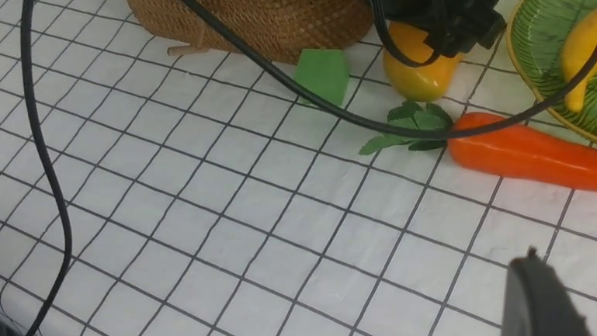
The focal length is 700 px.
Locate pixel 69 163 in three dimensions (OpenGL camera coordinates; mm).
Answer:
(-209, 5, -650)

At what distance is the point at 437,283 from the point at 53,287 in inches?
11.84

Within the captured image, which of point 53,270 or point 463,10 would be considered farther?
point 53,270

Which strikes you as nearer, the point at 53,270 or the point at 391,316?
the point at 391,316

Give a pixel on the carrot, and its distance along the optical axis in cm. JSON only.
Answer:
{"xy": [546, 161], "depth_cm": 47.9}

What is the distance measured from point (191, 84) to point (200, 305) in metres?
0.230

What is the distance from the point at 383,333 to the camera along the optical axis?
0.472 metres

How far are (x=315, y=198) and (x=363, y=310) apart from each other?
103 mm

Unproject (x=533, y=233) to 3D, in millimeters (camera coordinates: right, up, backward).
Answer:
(160, -44, -479)

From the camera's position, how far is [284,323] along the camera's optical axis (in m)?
0.497

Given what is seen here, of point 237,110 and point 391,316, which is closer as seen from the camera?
point 391,316

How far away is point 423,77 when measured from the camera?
532mm

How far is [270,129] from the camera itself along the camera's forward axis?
23.74 inches

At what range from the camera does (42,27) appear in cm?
78.7

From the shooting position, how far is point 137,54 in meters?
0.712

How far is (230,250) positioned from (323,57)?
0.581 ft

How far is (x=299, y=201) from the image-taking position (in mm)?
552

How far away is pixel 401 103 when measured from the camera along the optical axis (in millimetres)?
555
